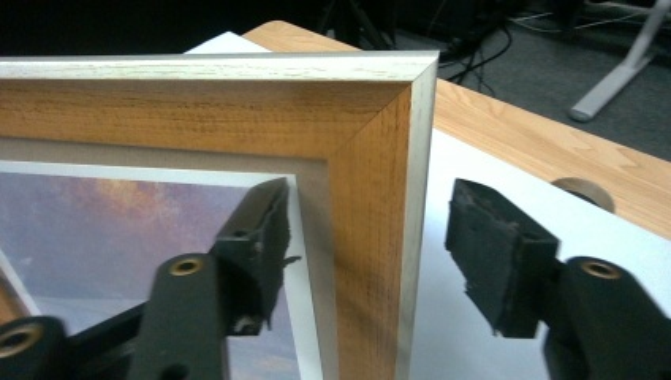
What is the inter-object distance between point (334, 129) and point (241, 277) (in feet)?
0.13

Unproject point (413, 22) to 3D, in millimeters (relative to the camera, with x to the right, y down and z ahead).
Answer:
(337, -711, 1461)

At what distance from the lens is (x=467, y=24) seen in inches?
55.60

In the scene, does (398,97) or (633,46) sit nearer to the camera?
(398,97)

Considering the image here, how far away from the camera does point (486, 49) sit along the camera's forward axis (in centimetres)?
154.4

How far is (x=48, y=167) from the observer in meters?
0.12

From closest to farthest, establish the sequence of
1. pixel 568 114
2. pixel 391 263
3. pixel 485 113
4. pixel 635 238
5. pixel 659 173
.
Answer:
pixel 391 263
pixel 635 238
pixel 659 173
pixel 485 113
pixel 568 114

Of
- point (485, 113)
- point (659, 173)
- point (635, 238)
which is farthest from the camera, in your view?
point (485, 113)

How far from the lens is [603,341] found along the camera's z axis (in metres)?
0.05

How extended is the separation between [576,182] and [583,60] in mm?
1444

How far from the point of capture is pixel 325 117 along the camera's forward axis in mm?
83

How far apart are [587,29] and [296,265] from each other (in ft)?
6.27

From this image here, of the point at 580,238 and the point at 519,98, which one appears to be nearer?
the point at 580,238

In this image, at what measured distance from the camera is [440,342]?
21.1cm

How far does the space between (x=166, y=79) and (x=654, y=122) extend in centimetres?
151.6

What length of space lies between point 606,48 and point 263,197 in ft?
6.06

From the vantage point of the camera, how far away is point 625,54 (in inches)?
53.63

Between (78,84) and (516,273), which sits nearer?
(516,273)

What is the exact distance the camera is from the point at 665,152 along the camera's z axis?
104.1 centimetres

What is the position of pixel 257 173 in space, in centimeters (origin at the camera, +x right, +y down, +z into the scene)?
(-2.2, -0.5, 9.7)

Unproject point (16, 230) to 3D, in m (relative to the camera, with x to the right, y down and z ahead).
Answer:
(-0.143, 0.018, 0.154)

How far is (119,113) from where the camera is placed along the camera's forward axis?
98mm

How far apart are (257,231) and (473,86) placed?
1499 mm
